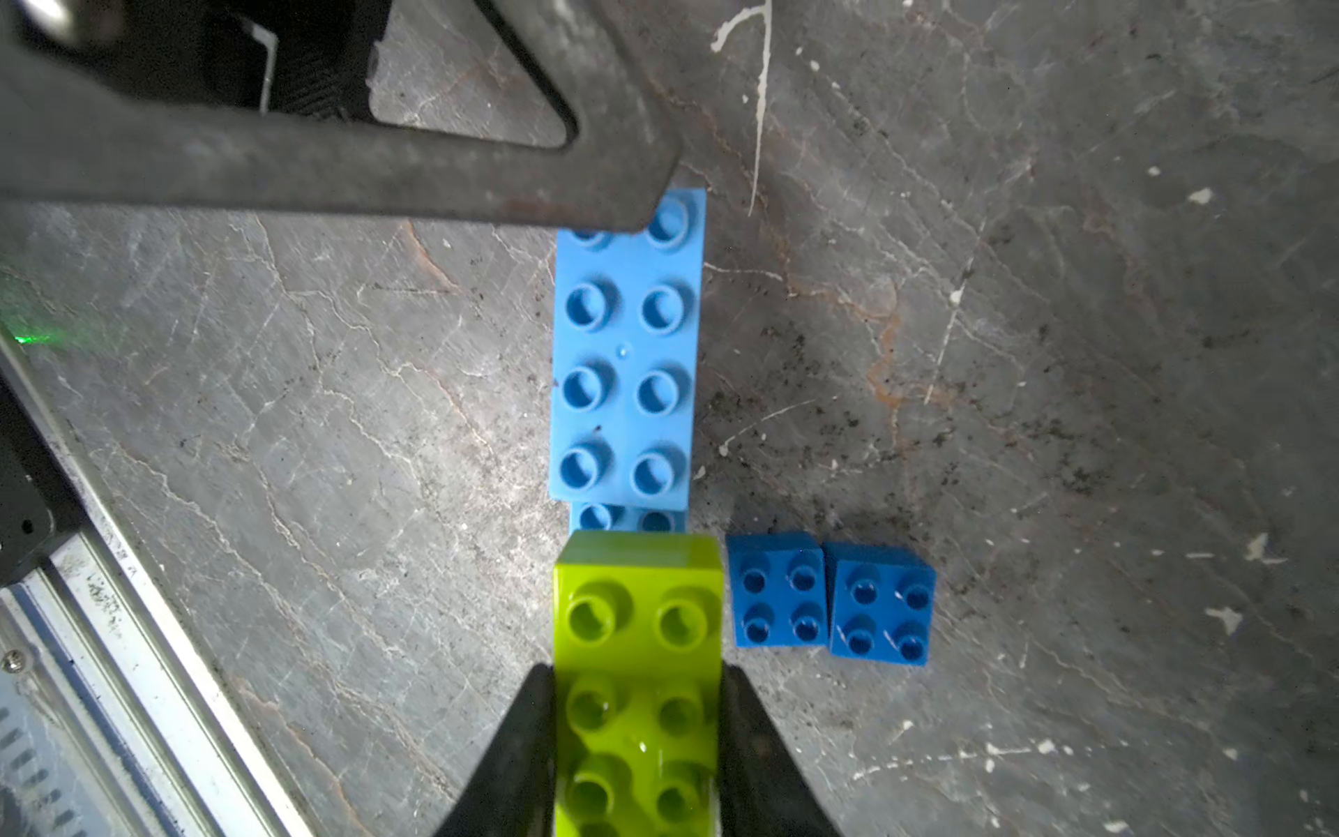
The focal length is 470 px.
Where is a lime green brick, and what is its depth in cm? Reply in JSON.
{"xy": [639, 585], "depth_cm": 8.5}
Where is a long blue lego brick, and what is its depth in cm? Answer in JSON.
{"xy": [630, 280], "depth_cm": 9.8}
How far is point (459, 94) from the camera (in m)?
0.177
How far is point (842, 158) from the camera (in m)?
0.164
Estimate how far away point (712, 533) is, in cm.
18.0
